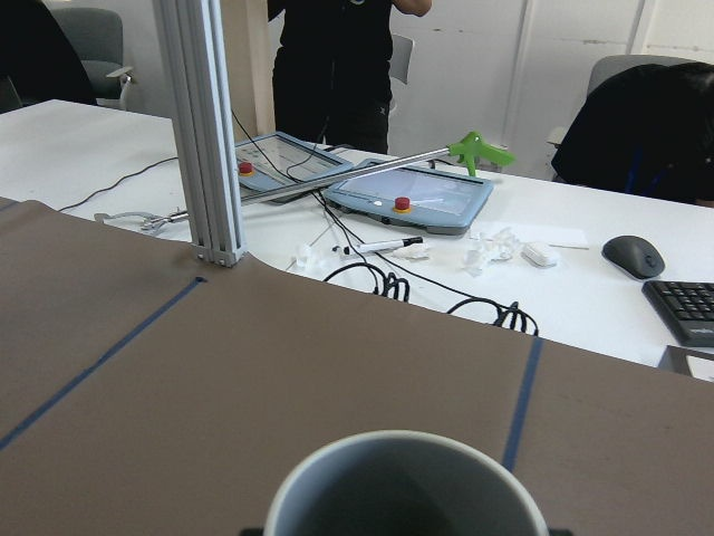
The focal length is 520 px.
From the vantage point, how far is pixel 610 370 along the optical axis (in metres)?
0.519

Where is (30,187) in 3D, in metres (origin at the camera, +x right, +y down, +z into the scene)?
(-0.706, -0.170, 1.109)

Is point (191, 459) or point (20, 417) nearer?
point (191, 459)

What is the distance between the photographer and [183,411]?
470mm

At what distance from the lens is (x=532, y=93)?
222.4cm

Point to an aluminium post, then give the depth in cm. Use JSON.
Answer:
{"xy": [212, 133], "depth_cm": 55.7}

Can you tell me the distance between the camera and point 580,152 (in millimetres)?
1413

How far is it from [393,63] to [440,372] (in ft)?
4.652

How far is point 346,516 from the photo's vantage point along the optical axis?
16.8 centimetres

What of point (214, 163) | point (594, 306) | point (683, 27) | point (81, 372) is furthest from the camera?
point (683, 27)

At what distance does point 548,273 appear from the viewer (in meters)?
0.849

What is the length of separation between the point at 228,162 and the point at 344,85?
1023mm

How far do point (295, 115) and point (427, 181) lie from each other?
65.4cm

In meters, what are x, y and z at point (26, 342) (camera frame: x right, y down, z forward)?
(-0.353, 0.081, 0.546)

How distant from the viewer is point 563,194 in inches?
43.32

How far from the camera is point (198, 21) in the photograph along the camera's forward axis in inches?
19.47

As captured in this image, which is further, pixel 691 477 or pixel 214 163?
pixel 214 163

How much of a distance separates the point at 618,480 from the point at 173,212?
0.877 meters
